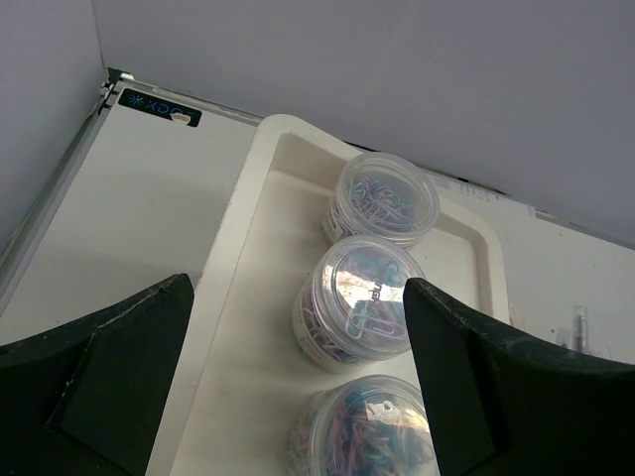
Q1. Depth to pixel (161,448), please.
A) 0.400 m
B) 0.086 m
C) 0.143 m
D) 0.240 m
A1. C)

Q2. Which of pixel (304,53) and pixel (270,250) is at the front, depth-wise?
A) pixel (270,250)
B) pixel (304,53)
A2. A)

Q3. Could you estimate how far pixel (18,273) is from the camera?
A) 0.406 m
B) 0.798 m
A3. A)

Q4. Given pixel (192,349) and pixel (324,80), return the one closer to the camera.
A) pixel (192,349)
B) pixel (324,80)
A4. A)

